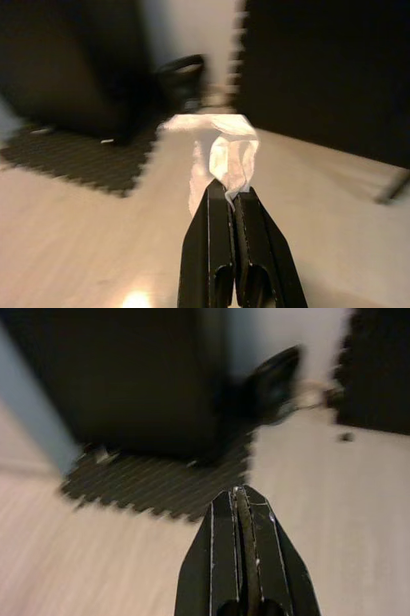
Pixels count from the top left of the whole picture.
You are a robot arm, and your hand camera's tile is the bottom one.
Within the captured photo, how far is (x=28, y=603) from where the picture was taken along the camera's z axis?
32.16 inches

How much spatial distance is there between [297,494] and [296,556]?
33.95 inches

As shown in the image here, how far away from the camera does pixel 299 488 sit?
91.2cm

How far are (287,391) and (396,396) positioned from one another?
296 mm

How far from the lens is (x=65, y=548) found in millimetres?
886

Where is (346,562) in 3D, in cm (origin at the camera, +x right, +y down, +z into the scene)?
(35.3, 24.9, 80.0)

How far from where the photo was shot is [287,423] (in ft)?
3.422

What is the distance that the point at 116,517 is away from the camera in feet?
3.020

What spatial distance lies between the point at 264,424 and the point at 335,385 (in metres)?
0.240

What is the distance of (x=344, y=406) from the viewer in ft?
3.150

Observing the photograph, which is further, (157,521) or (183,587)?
(157,521)

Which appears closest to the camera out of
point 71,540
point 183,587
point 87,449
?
point 183,587

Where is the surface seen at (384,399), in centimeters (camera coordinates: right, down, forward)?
(50.4, -17.5, 90.2)

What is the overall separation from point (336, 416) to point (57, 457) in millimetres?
848

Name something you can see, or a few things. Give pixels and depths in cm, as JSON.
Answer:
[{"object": "black foam mat", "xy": [166, 482], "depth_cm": 94.9}]

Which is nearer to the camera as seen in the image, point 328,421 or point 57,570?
point 57,570

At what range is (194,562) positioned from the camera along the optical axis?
7.7 cm

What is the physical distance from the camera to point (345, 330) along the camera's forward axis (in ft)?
2.876
